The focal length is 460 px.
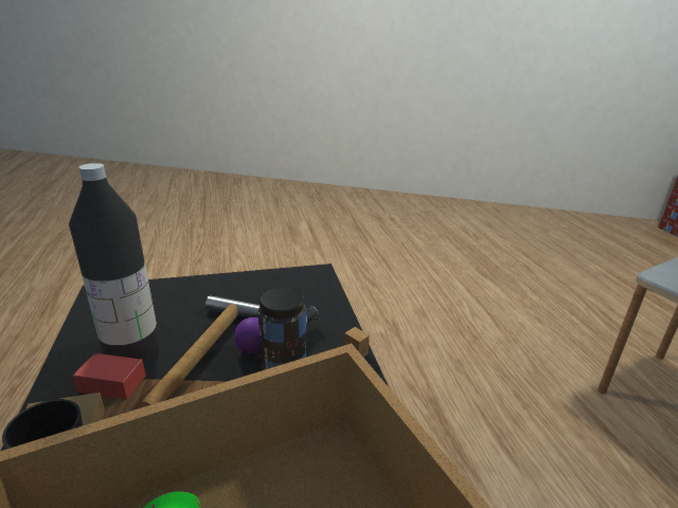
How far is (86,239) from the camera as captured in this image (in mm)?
625

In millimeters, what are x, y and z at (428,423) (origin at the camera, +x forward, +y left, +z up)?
(1437, -282, -535)

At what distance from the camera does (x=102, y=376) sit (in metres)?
0.65

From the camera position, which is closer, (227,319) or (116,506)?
(116,506)

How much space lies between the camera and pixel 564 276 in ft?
7.59

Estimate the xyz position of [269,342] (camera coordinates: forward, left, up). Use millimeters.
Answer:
(673, 102, -131)

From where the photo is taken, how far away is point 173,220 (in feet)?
9.19

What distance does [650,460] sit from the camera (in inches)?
52.65

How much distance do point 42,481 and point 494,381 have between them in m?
1.45

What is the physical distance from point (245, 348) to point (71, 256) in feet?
6.68

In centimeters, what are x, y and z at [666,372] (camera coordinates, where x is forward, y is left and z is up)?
(168.9, -121.4, -43.7)

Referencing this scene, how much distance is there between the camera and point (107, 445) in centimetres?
47.4

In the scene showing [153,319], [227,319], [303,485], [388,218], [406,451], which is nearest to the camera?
[406,451]

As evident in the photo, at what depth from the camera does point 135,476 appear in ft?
1.67

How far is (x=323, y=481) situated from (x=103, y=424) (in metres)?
0.26

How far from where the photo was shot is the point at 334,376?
590 millimetres

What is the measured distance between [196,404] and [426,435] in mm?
251

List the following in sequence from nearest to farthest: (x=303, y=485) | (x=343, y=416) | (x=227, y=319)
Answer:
(x=303, y=485)
(x=343, y=416)
(x=227, y=319)

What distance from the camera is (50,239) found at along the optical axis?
2.52 metres

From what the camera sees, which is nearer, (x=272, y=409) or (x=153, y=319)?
(x=272, y=409)

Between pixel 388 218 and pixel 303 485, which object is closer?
pixel 303 485

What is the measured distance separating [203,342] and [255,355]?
0.09m
